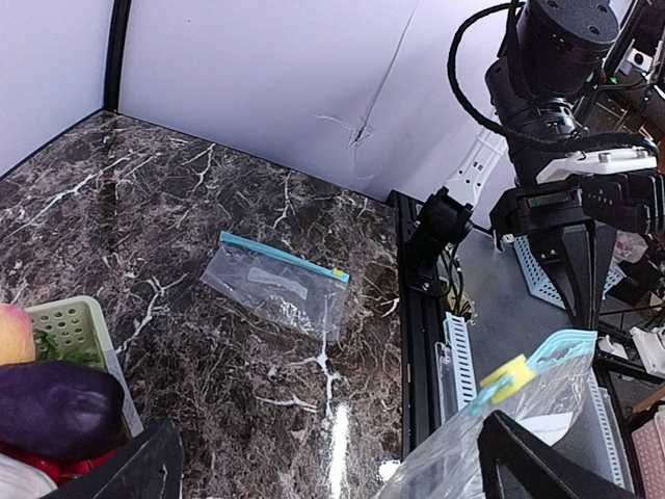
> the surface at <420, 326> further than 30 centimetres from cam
Yes
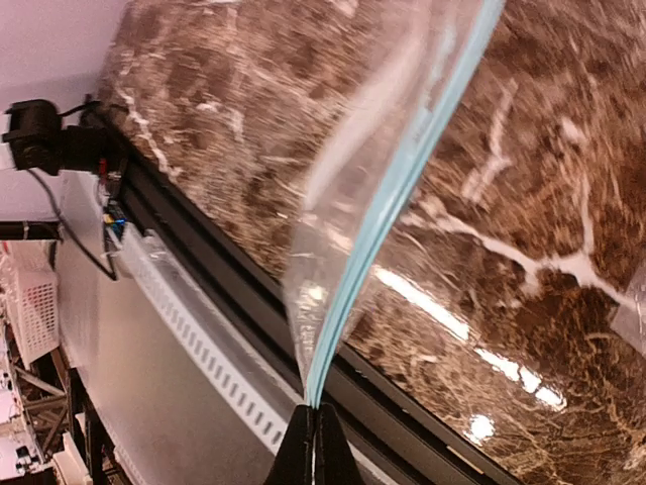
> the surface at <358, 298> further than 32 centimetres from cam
No
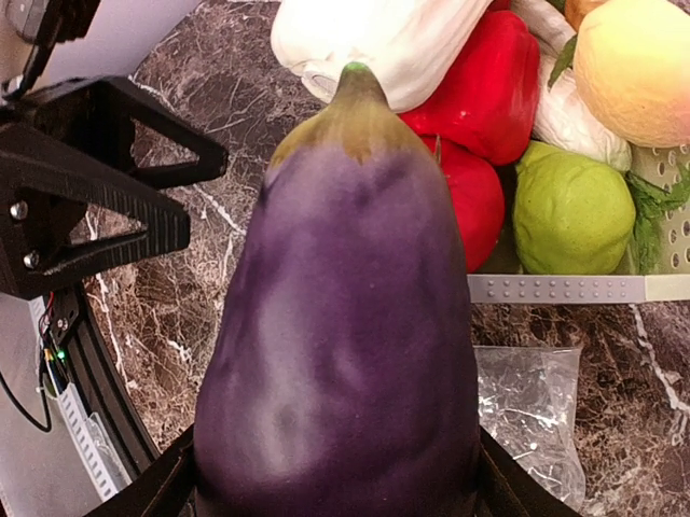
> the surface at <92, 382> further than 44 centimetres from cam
No
